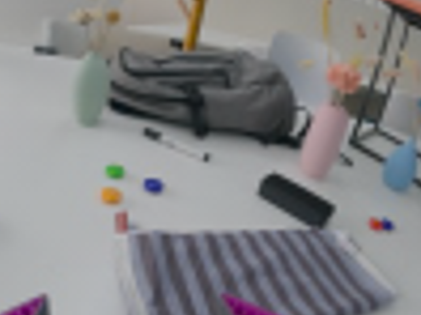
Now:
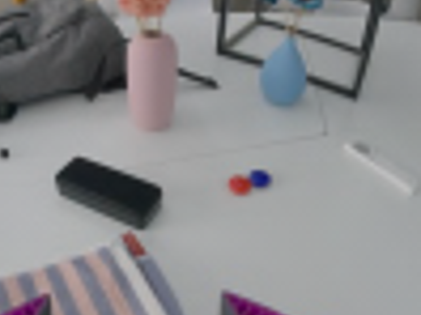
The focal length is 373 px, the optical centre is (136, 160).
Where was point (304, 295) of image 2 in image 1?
[415, 295]
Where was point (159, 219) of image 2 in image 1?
[327, 229]
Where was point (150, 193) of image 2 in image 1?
[327, 210]
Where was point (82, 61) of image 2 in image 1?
[269, 113]
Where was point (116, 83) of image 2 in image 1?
[286, 140]
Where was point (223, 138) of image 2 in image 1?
[359, 197]
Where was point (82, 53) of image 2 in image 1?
[271, 106]
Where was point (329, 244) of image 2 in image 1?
out of view
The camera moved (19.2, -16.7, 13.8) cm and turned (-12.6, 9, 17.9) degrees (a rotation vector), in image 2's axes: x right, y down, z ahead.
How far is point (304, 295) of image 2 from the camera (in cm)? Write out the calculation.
Same point in image 1: (415, 295)
Lens distortion: too large to triangulate
Estimated depth ~ 34.9 cm
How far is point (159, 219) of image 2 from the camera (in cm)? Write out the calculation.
Same point in image 1: (327, 229)
Lens distortion: too large to triangulate
Estimated depth ~ 44.4 cm
